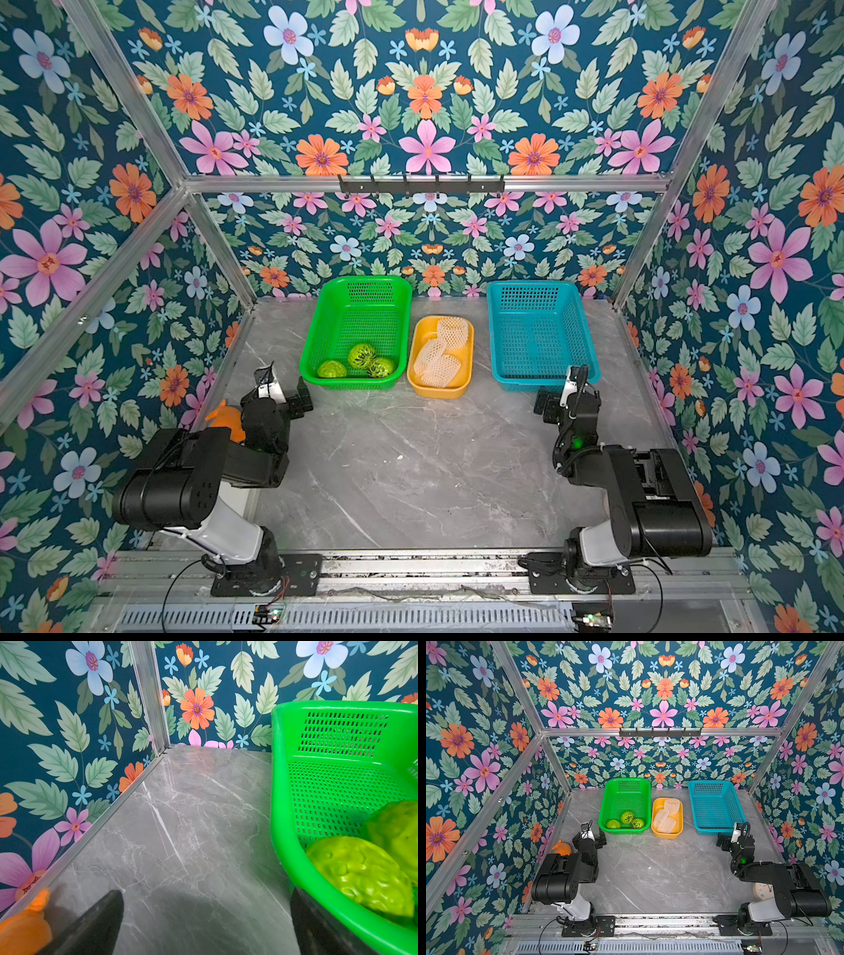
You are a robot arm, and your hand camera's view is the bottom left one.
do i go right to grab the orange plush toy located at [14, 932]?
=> no
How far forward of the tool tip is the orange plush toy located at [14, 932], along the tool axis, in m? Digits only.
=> 0.010
